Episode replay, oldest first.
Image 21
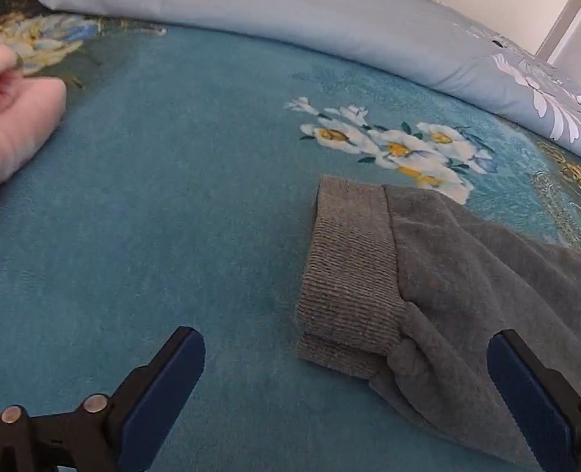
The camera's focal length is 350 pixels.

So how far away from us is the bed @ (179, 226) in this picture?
The bed @ (179, 226) sits about 19.7cm away.
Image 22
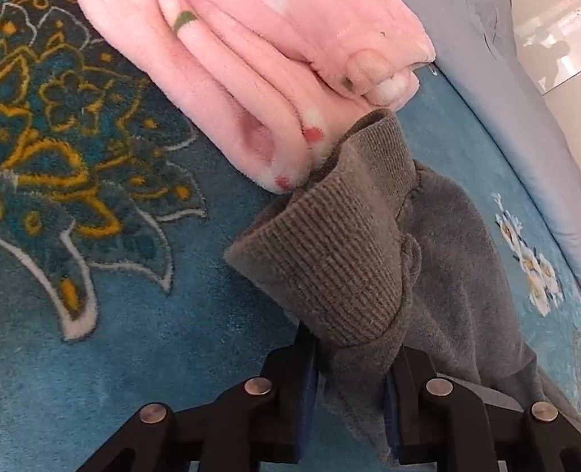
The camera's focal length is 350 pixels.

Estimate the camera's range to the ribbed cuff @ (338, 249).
Approximately 8.7cm.
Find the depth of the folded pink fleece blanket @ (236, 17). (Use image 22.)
About 15.9cm from the camera.
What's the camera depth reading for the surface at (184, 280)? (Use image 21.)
Close to 17.6cm.
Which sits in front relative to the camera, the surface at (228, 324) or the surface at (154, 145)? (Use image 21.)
The surface at (228, 324) is the nearer one.
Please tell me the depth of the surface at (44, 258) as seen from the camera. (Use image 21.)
Depth: 15.7cm.
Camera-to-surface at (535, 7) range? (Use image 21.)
About 116.7cm from the camera.
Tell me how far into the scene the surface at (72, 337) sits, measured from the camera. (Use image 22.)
The depth is 10.7cm.
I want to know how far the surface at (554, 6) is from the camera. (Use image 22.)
It's roughly 101.9cm from the lens.
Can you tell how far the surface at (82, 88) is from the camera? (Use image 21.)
It's 25.9cm away.
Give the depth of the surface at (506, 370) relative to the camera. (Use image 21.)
Close to 8.4cm.
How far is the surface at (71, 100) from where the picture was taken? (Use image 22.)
Maybe 13.8cm.
